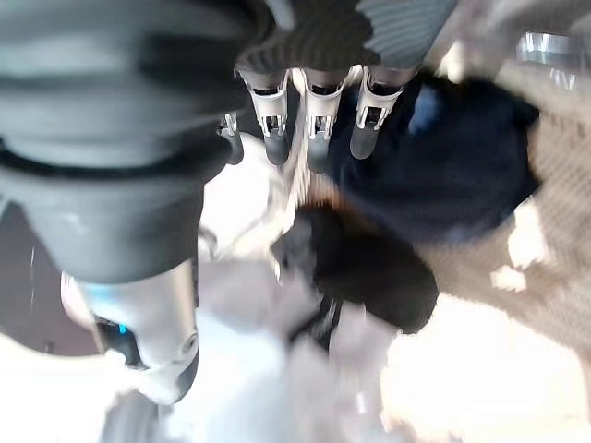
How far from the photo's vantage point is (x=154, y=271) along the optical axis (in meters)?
0.063

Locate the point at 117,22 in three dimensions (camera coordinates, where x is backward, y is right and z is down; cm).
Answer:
(-3.7, -2.1, -2.7)

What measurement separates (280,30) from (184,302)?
6.6 centimetres

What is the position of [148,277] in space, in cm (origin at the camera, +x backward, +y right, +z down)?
(-6.3, -2.9, 0.9)

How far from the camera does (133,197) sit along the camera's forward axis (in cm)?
5.1

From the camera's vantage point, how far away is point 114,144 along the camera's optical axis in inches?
1.83

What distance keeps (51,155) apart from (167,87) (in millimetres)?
22

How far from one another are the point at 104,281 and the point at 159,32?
0.047 meters

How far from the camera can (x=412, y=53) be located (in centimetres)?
7.9

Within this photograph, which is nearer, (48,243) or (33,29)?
(33,29)

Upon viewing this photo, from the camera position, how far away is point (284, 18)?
0.060 metres

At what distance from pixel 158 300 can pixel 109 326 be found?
1.3cm

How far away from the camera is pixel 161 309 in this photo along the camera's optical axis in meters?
0.068

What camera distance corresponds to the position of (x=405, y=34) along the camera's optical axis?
7.2 centimetres

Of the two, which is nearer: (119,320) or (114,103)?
(114,103)

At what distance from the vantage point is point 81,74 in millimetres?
40

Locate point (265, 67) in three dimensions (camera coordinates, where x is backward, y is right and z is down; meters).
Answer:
(-0.079, -0.004, -0.045)

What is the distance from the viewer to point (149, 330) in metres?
0.069

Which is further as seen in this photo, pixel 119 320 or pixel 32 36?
pixel 119 320
